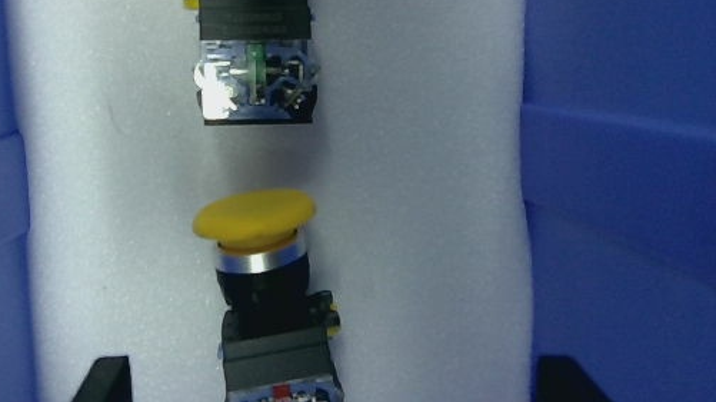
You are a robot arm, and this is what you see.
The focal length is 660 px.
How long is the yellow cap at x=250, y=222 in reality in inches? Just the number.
1.5
